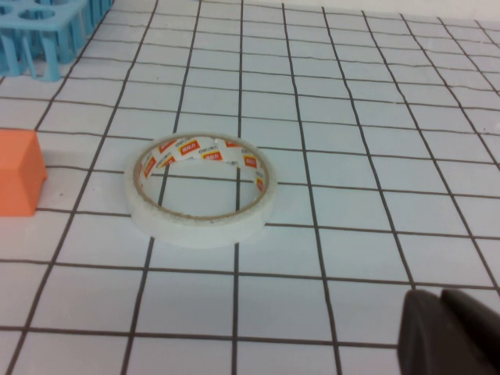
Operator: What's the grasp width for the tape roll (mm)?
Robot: 92 mm
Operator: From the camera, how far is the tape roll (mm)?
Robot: 266 mm
